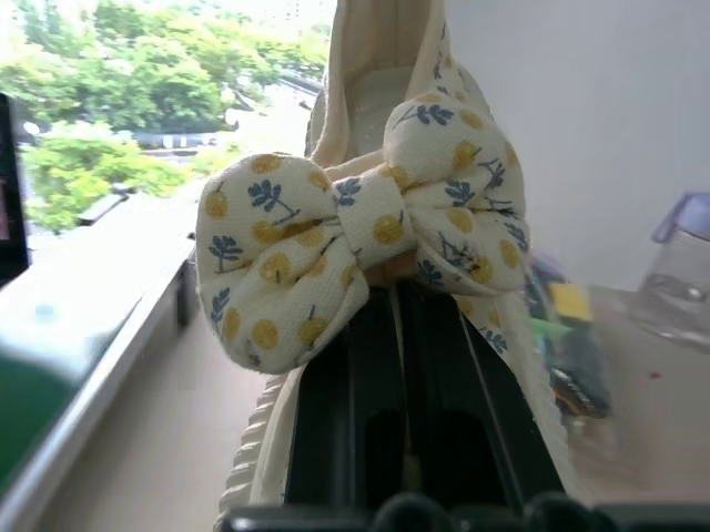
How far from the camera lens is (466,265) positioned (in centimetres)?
7.3

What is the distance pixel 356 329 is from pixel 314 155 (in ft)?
0.195

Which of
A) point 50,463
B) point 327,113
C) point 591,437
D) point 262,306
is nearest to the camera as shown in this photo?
point 262,306

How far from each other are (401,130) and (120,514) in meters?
0.262

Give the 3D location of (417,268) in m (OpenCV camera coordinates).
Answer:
(0.011, 0.000, 0.076)

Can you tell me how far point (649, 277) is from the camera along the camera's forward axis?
1.593ft

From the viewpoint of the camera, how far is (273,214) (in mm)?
69

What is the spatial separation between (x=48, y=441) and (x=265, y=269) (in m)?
0.191

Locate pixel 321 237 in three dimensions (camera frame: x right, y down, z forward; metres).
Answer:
(-0.005, -0.005, 0.069)

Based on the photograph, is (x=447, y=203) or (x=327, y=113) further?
(x=327, y=113)

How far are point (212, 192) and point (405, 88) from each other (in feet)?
0.258

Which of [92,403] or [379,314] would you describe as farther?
[92,403]

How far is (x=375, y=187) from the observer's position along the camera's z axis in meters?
0.071

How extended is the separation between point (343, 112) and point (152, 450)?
25.2cm

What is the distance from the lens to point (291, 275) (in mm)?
69

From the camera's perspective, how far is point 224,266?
0.238ft

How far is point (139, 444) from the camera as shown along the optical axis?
0.274 meters

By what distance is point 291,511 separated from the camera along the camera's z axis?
5.3 cm

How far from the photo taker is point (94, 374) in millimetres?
230

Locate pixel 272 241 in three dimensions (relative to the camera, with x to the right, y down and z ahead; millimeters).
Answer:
(-13, -4, 71)

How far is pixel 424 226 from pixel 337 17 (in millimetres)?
78

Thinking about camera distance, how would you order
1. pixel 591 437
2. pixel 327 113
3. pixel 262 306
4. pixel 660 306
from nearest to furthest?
1. pixel 262 306
2. pixel 327 113
3. pixel 591 437
4. pixel 660 306

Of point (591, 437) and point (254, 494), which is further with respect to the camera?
point (591, 437)
